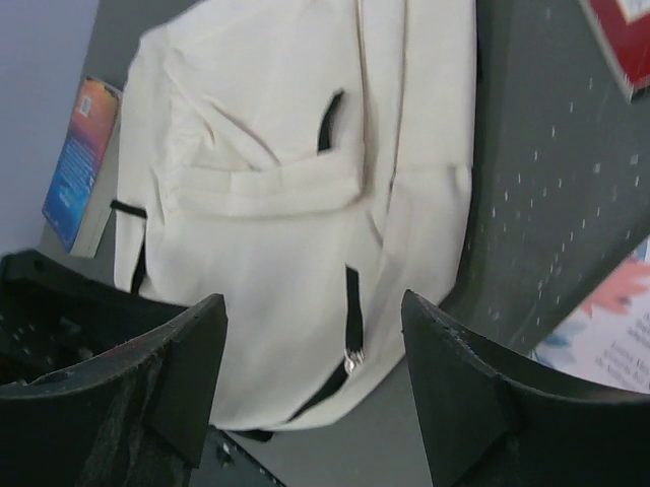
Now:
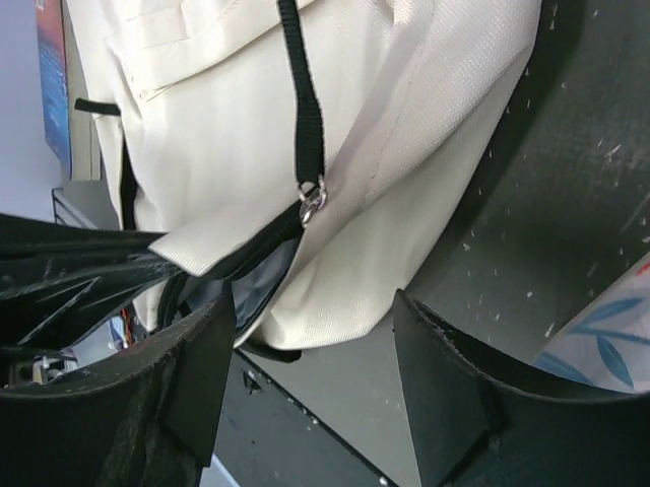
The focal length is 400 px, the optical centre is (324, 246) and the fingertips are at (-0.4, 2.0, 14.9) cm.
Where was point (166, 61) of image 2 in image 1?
[204, 199]
